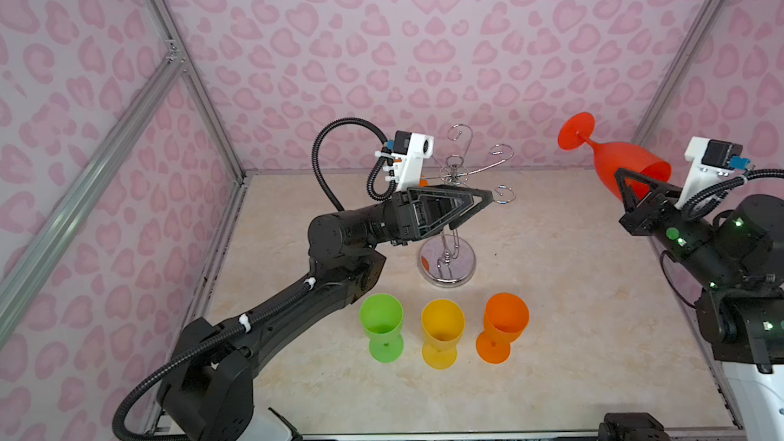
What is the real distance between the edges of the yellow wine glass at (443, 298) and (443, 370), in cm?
19.1
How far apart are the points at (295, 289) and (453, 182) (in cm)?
37.9
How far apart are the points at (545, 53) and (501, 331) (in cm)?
66.7
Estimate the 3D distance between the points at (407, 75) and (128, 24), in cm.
59.7
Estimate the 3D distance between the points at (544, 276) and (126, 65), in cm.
101.9
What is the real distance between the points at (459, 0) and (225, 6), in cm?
51.7
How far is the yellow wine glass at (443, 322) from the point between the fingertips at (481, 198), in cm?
38.7
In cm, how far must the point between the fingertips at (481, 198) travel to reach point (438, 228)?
7.1
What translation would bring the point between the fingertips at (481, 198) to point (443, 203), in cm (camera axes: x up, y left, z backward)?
-0.6, 4.2, -6.8
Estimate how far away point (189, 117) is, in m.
1.017
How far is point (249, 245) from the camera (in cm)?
107.0
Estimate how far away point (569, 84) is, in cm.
104.9
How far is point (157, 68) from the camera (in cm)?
88.9
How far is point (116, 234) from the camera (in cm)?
78.1
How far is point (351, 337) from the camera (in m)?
0.904
